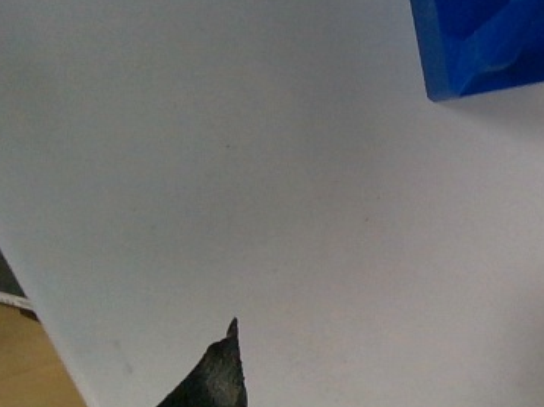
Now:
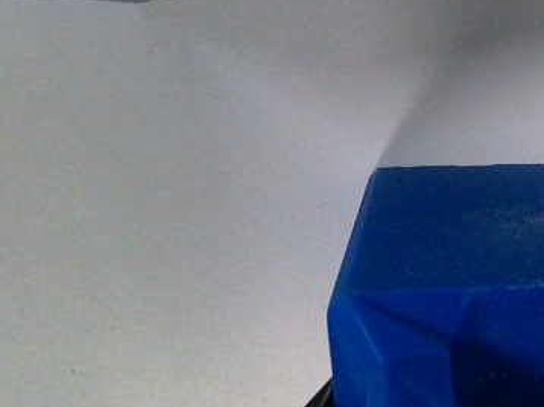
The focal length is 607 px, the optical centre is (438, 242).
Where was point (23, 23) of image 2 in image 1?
out of view
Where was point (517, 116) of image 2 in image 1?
out of view
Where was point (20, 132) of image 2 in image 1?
out of view
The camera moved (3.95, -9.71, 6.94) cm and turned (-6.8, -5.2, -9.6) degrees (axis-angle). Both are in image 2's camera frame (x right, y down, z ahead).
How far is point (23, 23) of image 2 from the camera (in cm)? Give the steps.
Same point in image 1: out of view, so can't triangulate
Estimated depth ≈ 12.2 cm
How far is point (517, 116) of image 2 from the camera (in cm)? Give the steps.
Same point in image 1: out of view, so can't triangulate
Estimated depth ≈ 13.3 cm
